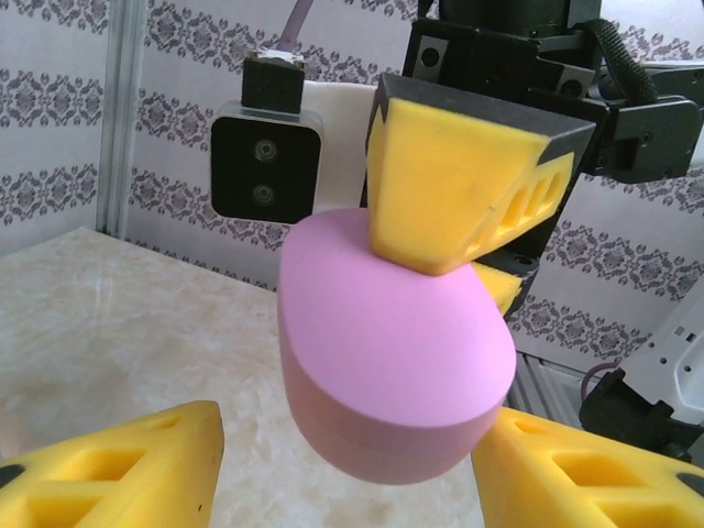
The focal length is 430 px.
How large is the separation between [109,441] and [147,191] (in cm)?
78.1

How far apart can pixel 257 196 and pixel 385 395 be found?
0.112m

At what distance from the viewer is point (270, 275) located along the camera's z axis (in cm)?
78.2

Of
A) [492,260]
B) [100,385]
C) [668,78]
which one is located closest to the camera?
[492,260]

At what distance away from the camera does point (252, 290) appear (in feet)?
2.264

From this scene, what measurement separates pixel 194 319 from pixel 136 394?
6.12 inches

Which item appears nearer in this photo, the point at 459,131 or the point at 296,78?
the point at 459,131

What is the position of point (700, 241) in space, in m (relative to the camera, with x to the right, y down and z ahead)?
(0.535, -0.039, 0.644)

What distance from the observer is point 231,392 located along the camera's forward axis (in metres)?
0.467

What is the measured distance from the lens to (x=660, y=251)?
2.157 ft

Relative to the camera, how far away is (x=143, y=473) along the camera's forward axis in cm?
6.2

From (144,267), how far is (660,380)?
0.657m

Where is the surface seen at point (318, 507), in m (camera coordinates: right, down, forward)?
(-0.022, 0.206, 0.368)

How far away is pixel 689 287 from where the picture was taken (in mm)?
668

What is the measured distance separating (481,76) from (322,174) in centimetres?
6.8

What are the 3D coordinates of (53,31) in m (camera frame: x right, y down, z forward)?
(-0.387, -0.314, 0.568)

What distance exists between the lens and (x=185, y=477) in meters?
0.072

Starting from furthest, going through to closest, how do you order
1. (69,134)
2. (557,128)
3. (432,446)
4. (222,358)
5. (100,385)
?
(69,134) > (222,358) > (100,385) > (557,128) > (432,446)

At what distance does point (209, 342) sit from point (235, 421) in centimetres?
13.6

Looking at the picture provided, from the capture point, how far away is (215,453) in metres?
0.088

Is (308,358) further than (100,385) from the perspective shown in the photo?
No

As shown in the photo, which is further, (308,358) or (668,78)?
(668,78)

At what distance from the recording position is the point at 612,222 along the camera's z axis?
0.656 metres
